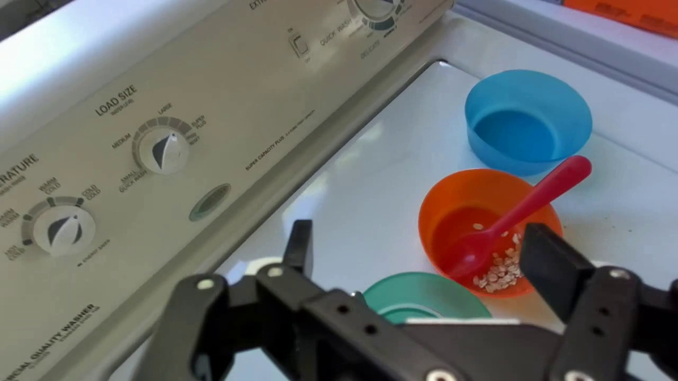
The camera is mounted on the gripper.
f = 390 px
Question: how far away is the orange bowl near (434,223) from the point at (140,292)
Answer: approximately 29.2 centimeters

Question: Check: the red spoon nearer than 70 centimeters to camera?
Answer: yes

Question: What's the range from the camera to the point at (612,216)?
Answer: approximately 37.9 centimeters

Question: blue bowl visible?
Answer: yes

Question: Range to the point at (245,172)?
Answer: approximately 39.4 centimeters

